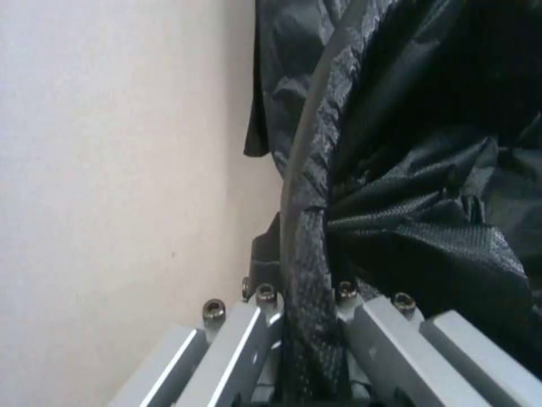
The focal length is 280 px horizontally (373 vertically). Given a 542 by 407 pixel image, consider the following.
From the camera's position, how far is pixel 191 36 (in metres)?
0.300

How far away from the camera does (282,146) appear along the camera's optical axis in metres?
0.285

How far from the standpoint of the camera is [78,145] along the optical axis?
0.290 metres

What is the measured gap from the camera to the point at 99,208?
12.44 inches

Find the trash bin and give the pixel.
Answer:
(299, 170)

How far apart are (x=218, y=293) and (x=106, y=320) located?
0.485 feet

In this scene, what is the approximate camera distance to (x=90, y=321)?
351mm

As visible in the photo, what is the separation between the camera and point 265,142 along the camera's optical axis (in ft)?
0.934

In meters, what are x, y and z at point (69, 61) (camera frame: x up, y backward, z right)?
(0.109, -0.266, -0.199)

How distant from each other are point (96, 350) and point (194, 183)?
0.706 ft

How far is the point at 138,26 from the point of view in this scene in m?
0.279

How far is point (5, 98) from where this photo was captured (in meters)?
0.256

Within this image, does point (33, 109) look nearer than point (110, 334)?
Yes

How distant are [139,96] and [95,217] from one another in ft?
0.386

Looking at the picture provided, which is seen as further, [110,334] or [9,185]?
[110,334]

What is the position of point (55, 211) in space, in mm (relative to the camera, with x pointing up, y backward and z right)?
(-1, -299, -238)

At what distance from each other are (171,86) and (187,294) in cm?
21.3
